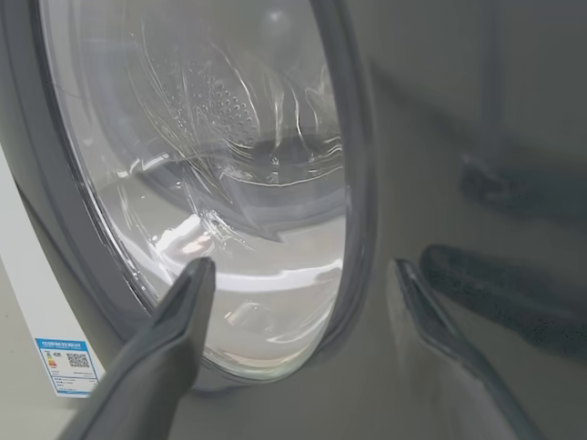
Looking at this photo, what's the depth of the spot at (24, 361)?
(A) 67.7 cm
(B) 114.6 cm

(A)

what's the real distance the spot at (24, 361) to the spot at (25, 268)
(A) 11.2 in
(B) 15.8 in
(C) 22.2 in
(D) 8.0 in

(A)

